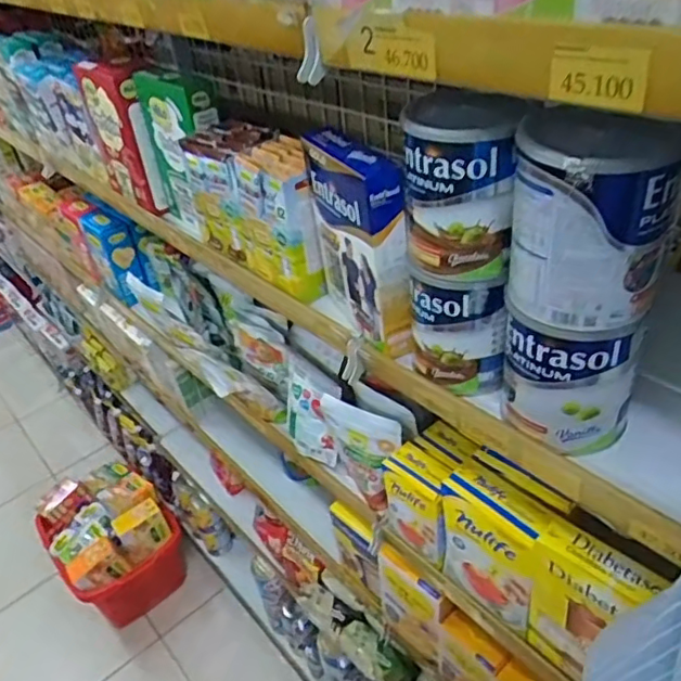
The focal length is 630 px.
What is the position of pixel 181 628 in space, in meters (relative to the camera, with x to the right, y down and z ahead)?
(-0.417, 0.756, 1.648)

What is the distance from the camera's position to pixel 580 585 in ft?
1.81

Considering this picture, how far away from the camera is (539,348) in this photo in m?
0.45

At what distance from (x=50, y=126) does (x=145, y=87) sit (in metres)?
0.37

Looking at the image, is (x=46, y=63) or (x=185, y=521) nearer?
(x=46, y=63)

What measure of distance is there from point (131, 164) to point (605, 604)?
0.80 metres

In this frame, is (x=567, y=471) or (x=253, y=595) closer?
(x=567, y=471)

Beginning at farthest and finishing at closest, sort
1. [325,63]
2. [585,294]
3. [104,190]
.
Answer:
[104,190], [325,63], [585,294]

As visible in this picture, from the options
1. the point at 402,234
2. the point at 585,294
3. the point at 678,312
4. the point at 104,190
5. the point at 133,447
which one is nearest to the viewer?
the point at 585,294

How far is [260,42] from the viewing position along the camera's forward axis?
1.703ft

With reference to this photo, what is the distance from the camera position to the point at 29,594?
5.748ft

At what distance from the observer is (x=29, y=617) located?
1.71 meters

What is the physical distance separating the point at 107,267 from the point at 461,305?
0.98 metres

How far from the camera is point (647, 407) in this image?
0.53m

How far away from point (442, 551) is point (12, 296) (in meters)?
2.30

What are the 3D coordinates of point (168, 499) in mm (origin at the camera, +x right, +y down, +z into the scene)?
(-487, 450, 1776)

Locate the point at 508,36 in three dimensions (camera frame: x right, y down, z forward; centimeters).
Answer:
(9.0, -16.3, 33.5)

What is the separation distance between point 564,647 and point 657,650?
31.9 cm

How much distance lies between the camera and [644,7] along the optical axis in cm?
31.6

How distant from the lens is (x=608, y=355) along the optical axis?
1.435ft

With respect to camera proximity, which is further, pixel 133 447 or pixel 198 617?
pixel 133 447

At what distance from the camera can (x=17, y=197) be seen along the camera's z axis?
1.70 metres

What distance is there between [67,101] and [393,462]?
77.3cm
